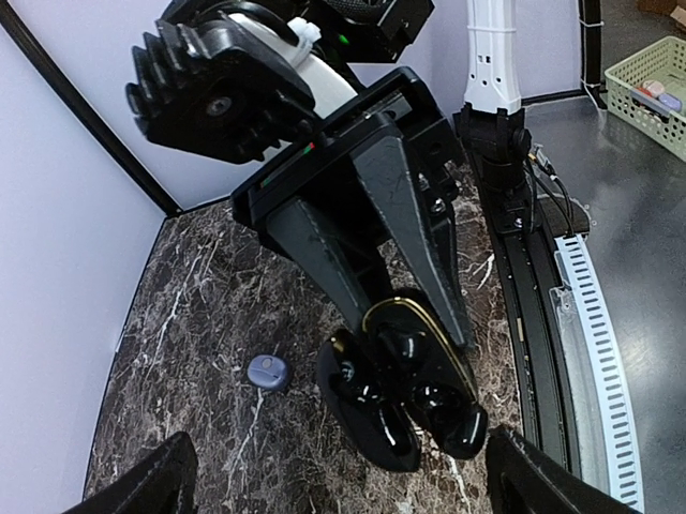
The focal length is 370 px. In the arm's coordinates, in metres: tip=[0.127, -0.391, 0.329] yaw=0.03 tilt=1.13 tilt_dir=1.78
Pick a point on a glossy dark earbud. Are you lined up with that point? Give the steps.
Glossy dark earbud: pixel (375, 422)
Going straight down, the gripper lands at: (356, 457)
Gap right in the picture ≈ 0.007 m
Gap up in the picture ≈ 0.010 m
Picture right, in the arm's axes = (cos(yaw), sin(yaw)) = (cos(0.03), sin(0.03)) = (1.000, 0.030)
Picture up, in the arm's axes = (-sin(yaw), cos(yaw)) = (-0.030, 1.000)
Move = gap right × picture right + gap up × picture up = 0.007 × (1.000, 0.030) + 0.010 × (-0.030, 1.000) = (0.007, 0.010) m
New position = tip + move = (0.127, -0.391) + (0.007, 0.010) = (0.134, -0.381) m
Length of the move = √(0.007² + 0.010²) = 0.012 m
Lined up (within 0.02 m)? 0.012 < 0.02, so yes
